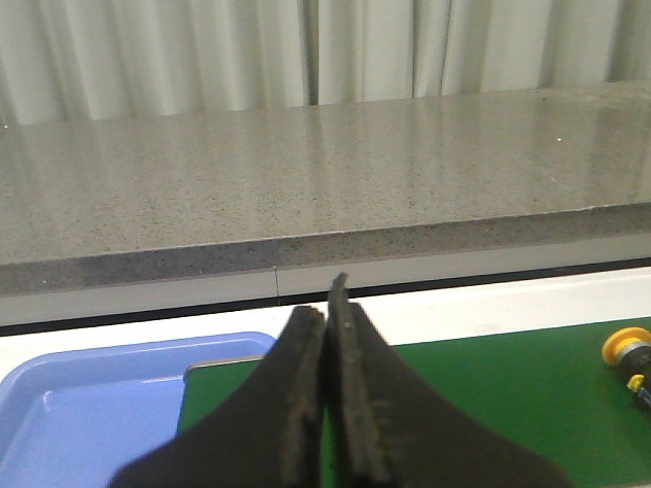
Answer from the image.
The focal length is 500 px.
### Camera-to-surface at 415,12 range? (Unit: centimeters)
I'd estimate 109.6 cm.

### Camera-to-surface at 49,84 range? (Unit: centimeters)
I'd estimate 111.1 cm.

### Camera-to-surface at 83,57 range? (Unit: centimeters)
I'd estimate 106.3 cm.

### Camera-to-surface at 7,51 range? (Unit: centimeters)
I'd estimate 104.3 cm.

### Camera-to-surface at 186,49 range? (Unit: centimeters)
I'd estimate 110.3 cm.

